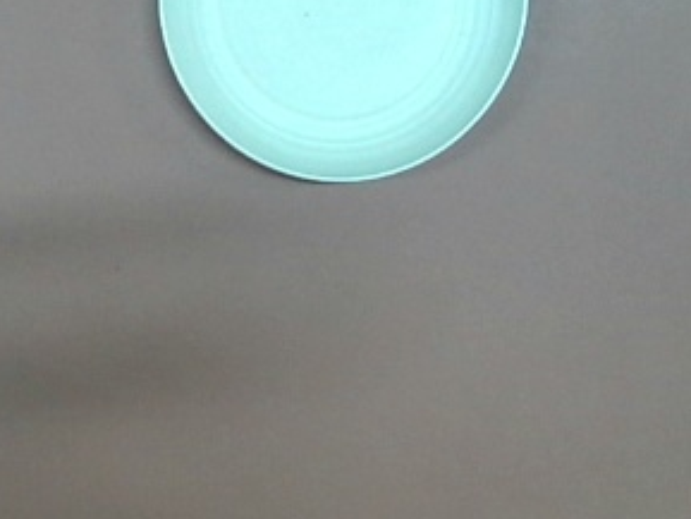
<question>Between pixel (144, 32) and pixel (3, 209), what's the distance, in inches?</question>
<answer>I'd say 5.8 inches.</answer>
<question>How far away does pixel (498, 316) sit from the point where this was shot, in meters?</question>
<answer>Pixel (498, 316) sits about 0.631 meters away.</answer>
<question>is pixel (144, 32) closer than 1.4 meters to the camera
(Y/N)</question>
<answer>Y</answer>
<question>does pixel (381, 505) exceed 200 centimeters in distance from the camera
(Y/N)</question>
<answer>N</answer>
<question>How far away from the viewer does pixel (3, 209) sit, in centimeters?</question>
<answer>It's roughly 58.2 centimeters from the lens.</answer>
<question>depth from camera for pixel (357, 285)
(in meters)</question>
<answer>Roughly 0.617 meters.</answer>
